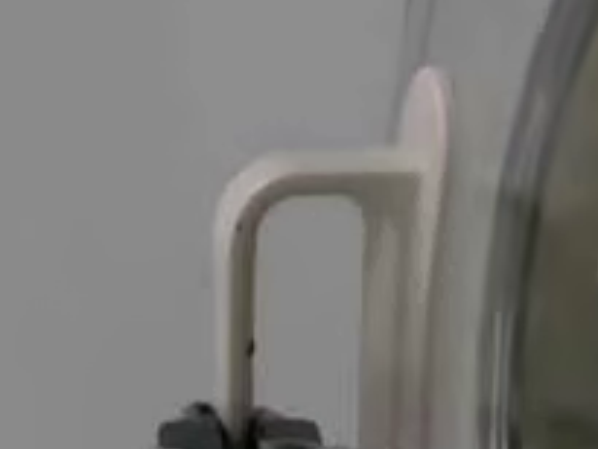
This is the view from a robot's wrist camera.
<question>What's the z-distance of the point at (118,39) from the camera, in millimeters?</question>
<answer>about 515 mm</answer>
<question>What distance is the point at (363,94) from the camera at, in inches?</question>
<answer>about 21.1 in</answer>
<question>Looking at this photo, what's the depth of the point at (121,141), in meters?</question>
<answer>about 0.524 m</answer>
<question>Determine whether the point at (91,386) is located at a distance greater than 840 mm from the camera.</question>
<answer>no</answer>
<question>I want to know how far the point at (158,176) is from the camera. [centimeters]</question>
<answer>about 52.9 cm</answer>
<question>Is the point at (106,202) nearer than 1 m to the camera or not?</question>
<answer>yes</answer>
